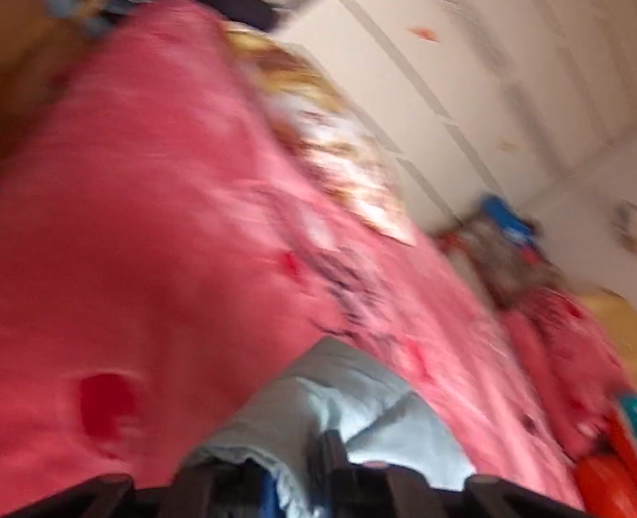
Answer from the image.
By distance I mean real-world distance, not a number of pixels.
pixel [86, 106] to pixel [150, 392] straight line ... 0.277 meters.
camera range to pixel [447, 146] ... 2.460 meters.
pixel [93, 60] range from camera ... 0.514 meters.
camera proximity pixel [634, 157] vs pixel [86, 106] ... Pixel [86, 106].
